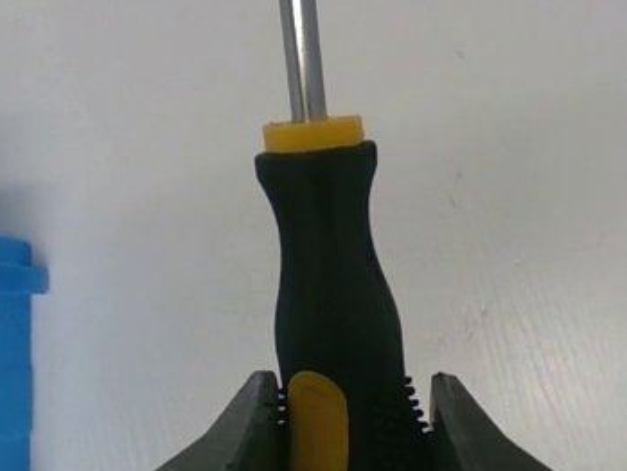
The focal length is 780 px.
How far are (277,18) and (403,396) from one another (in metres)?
0.37

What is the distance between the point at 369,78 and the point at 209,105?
9.5 cm

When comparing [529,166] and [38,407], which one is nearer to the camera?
[529,166]

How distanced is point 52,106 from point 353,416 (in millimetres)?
405

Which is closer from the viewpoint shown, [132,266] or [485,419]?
[485,419]

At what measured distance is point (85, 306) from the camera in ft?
1.52

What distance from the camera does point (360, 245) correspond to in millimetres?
127

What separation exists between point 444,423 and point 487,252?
0.33 metres

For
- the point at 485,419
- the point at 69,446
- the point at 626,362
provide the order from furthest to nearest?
1. the point at 69,446
2. the point at 626,362
3. the point at 485,419

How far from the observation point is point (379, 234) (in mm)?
441

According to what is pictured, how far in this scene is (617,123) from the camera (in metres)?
0.43

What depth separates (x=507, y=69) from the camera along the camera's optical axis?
0.44 meters

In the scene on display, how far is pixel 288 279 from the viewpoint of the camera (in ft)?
0.42

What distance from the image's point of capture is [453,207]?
1.429ft

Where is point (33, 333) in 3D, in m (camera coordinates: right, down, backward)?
(-0.165, 0.059, -0.467)

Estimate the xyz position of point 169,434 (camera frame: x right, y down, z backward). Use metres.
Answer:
(-0.082, 0.115, -0.447)

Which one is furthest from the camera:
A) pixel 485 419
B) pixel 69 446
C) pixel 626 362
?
pixel 69 446

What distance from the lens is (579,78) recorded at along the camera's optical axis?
432 millimetres

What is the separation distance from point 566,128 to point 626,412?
161 millimetres

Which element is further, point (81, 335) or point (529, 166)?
point (81, 335)

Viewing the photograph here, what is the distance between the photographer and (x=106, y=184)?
1.542 feet

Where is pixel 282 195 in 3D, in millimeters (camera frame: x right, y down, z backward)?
(-5, -6, -126)

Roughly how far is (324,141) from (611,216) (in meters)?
0.34
